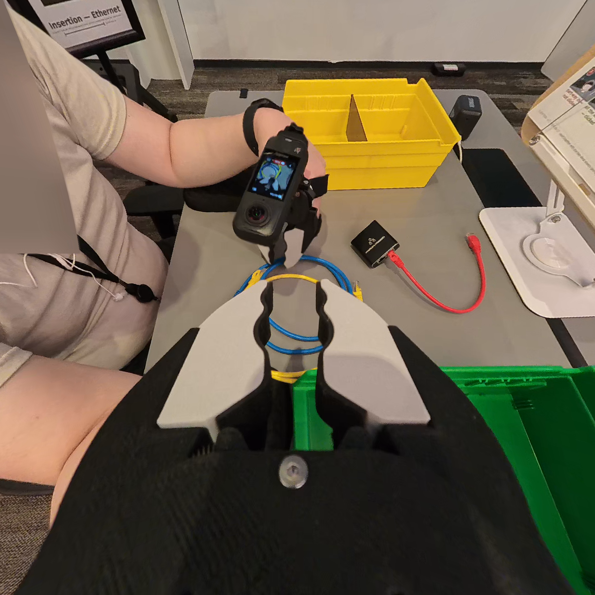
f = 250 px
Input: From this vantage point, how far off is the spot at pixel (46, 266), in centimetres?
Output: It's 29.7 cm away.
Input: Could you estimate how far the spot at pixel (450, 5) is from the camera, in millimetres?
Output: It's about 2063 mm away.
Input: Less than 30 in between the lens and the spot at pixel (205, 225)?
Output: Yes.
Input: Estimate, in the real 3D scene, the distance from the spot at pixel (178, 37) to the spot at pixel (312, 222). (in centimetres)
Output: Around 271.4 cm, point to point.
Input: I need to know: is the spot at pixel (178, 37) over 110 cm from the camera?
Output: Yes.
